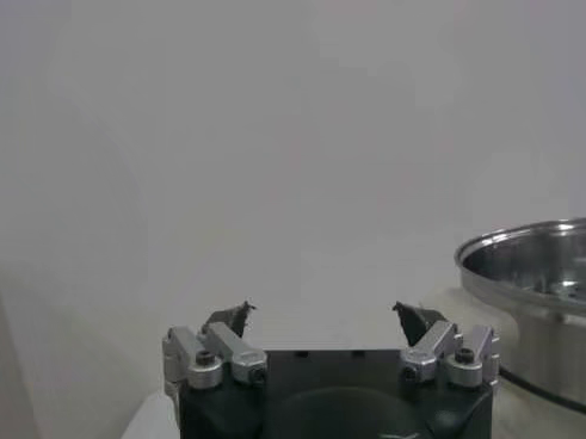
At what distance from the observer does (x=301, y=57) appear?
1.915 feet

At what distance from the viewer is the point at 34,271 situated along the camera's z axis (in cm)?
64.2

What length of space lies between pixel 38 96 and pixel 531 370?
699 mm

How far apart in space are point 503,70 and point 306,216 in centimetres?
37.4

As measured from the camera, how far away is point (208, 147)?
60.7 centimetres

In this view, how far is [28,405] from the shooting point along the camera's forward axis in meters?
0.692

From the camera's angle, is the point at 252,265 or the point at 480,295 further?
the point at 252,265

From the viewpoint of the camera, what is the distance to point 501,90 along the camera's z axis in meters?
0.592

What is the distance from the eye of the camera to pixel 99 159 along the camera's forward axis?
60.9cm

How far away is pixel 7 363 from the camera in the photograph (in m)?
0.675

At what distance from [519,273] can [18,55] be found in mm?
733

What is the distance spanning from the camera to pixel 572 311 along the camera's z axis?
0.784ft

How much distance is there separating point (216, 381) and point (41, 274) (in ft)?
2.060

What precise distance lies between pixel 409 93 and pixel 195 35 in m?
0.332

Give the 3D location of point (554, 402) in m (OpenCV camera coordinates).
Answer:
(0.178, 0.125, 0.260)

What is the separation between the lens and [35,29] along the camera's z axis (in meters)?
0.575

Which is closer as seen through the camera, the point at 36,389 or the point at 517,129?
the point at 517,129

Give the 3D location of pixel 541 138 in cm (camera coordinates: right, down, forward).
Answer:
(39.1, -12.7, 60.5)

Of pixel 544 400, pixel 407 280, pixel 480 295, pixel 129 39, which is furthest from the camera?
pixel 407 280

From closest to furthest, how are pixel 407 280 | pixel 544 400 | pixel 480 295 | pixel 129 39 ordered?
pixel 544 400 → pixel 480 295 → pixel 129 39 → pixel 407 280

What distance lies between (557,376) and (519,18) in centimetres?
53.5

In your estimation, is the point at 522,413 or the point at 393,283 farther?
the point at 393,283

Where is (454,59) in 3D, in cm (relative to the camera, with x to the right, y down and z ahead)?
(24.3, -24.2, 58.4)
